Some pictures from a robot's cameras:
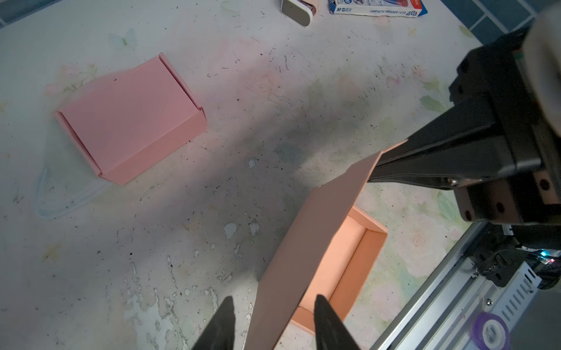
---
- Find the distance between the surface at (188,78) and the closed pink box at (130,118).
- ~0.119 meters
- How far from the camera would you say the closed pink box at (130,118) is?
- ~0.262 meters
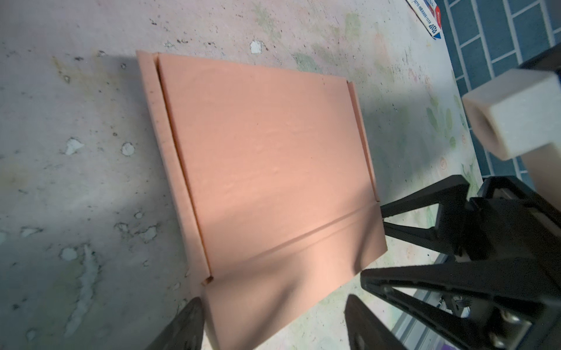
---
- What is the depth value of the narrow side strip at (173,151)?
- ~0.089 meters
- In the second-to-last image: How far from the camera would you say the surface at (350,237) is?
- ~0.295 meters
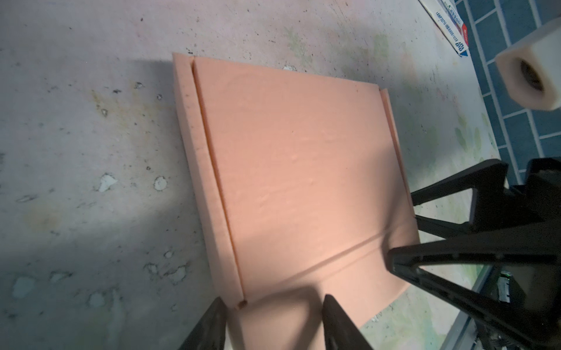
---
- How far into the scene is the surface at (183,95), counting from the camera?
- ~0.085 meters
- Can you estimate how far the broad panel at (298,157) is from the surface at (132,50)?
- ~0.111 meters
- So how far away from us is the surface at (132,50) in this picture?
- ~0.113 meters
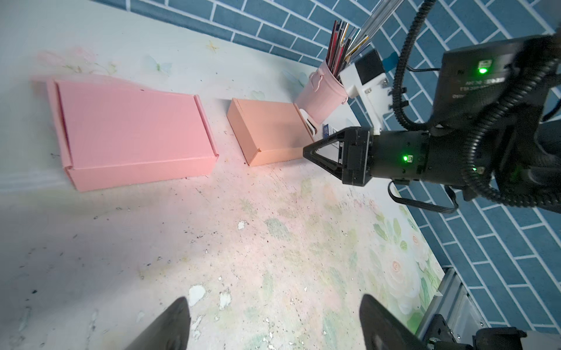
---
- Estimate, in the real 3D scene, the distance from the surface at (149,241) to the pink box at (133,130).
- ~0.122 meters
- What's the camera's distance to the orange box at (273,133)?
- ~0.356 meters
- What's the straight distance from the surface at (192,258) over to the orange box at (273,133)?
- ~0.230 meters
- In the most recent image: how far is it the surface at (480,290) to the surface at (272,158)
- ~0.701 meters
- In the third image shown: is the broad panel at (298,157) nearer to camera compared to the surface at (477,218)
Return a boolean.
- true
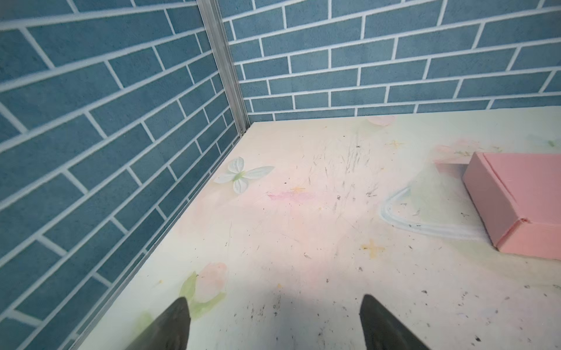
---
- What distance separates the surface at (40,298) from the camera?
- ~0.229 meters
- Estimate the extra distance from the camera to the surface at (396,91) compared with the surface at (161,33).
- ~0.088 meters
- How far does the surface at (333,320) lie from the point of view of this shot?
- ~0.185 meters
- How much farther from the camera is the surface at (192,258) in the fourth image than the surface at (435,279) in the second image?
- 0.137 meters
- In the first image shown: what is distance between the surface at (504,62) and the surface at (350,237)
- ~0.229 meters
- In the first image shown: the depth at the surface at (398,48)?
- ~0.391 meters
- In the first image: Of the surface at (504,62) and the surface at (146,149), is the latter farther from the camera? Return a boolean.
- true
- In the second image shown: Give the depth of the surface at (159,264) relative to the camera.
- ~0.118 meters
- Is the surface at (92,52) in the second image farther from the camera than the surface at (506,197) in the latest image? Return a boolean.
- false
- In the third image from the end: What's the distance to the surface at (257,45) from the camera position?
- ~0.156 meters
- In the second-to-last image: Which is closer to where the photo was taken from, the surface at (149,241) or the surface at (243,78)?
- the surface at (149,241)
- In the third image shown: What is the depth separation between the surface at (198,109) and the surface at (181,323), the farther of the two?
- ~0.020 meters
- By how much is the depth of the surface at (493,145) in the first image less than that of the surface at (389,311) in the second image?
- 0.121 meters
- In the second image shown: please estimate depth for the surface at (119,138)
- ~0.115 meters
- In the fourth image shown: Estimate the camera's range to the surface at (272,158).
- ~0.367 meters
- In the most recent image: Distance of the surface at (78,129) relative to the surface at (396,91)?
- ~0.572 meters
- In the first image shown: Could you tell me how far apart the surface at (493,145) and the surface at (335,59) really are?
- ~0.334 meters
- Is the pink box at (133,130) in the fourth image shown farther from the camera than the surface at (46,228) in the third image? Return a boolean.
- true
